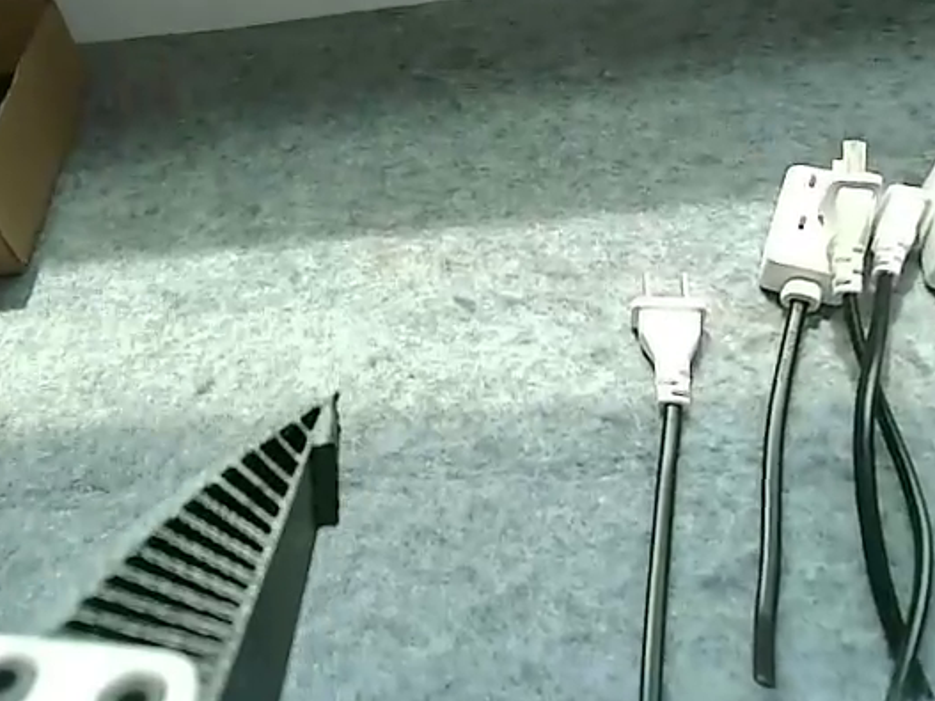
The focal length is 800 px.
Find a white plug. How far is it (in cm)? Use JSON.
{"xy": [667, 322], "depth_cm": 26.1}
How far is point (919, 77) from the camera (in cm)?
34.4
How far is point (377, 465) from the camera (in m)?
0.252
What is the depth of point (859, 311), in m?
0.261
